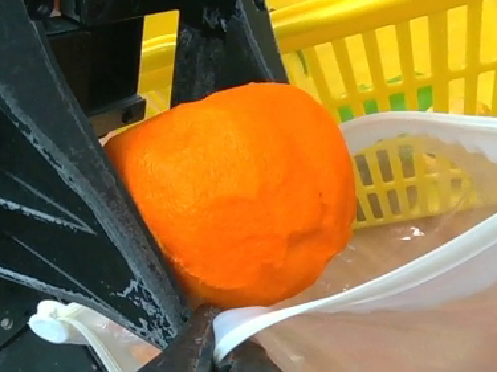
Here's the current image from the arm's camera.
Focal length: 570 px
Not the length, the width: how wide is the orange, in centimeters?
Answer:
5.4 centimetres
Where along the depth axis is the orange, counting from the camera, in centimeters?
Answer:
12.9 centimetres
